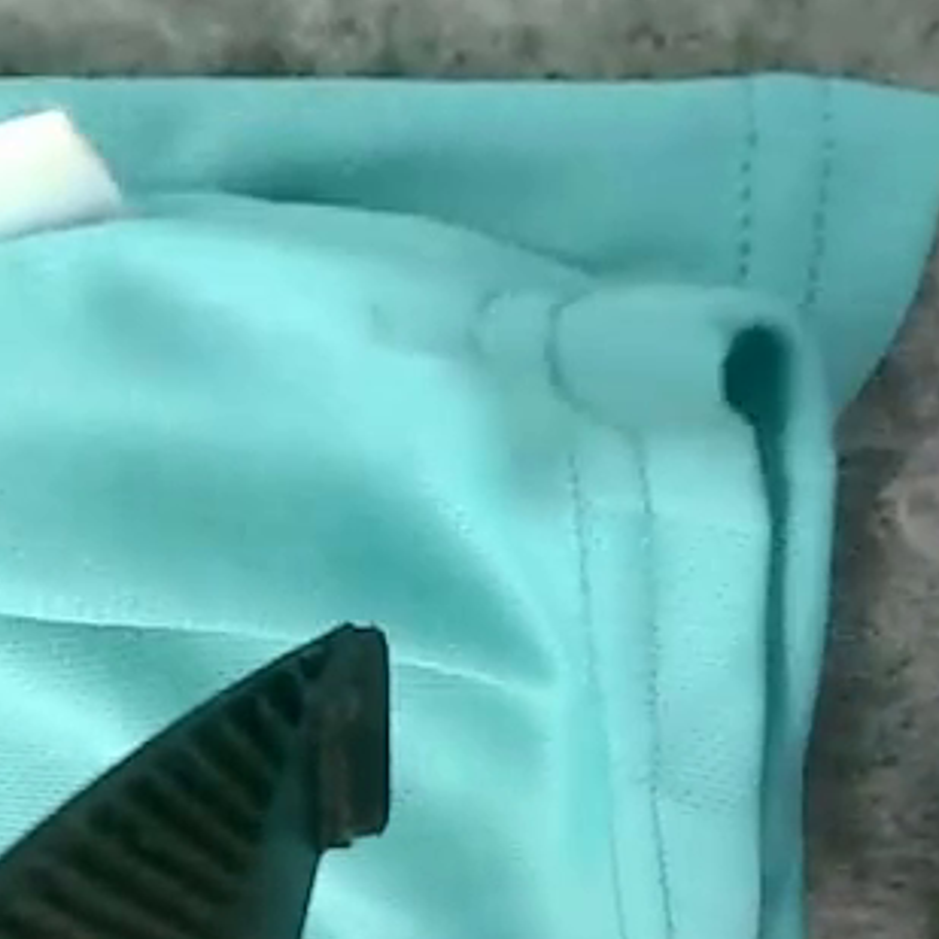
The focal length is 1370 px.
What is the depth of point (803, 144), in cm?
12.7
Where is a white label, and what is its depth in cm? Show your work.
Position in the image: (10, 168)
Opposite edges: (1, 123), (24, 233)
Apparent span = sqrt((24 - 1)**2 + (233 - 123)**2) = 112 px
True span ~ 1.1 cm
Distance from the camera = focal length * true span / apparent span = 1370 * 1.1 / 112 = 13.5 cm
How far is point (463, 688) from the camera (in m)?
0.17
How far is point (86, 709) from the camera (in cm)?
16.6
